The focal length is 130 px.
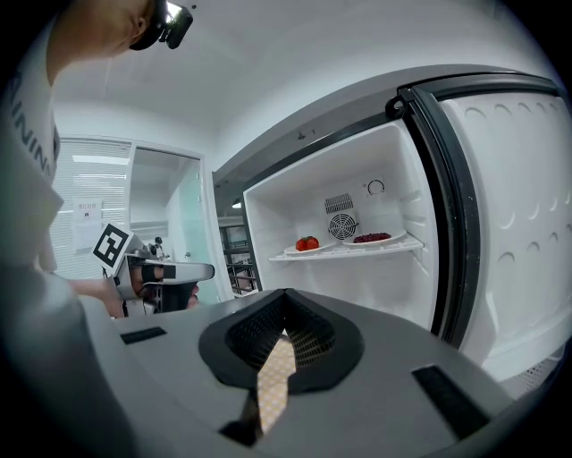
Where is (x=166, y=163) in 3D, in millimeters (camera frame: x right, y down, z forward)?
(-1554, -822, 1305)

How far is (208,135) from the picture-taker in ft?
5.445

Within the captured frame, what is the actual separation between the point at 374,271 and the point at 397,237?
0.172 meters

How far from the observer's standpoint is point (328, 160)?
22.1cm

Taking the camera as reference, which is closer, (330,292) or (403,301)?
(403,301)

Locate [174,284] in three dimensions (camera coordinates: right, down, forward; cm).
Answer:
(-15.3, 7.9, 14.5)

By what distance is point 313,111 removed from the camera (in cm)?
96.1

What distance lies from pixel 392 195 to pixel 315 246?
238mm

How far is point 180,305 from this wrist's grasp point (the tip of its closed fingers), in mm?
159

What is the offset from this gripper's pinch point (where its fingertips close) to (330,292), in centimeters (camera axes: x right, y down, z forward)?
(15.3, 16.8, 31.4)

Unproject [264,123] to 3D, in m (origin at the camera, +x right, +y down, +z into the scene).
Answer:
(-0.232, -1.039, 1.162)

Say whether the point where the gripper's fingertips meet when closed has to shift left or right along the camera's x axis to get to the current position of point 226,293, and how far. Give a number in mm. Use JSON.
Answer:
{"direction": "left", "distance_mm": 742}

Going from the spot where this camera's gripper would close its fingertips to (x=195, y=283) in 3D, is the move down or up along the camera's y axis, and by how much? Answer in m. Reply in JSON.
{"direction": "down", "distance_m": 0.028}

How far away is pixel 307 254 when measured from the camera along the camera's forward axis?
0.959 ft

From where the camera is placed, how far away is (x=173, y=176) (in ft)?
4.785

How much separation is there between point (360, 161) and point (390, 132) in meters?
0.091

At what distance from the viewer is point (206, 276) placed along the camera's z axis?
0.555 ft

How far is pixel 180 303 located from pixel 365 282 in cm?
43.4

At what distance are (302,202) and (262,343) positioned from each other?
0.398 metres

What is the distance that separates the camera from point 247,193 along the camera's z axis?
12.39 inches

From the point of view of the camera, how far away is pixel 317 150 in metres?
0.199

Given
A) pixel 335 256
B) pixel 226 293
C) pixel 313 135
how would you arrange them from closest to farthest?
pixel 335 256 → pixel 226 293 → pixel 313 135

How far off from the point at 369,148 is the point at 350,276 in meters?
0.344

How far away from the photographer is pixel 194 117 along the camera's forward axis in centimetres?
145.4

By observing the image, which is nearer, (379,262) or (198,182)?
(379,262)

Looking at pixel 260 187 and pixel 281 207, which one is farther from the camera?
pixel 281 207

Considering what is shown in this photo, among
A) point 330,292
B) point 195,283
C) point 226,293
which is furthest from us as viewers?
point 226,293
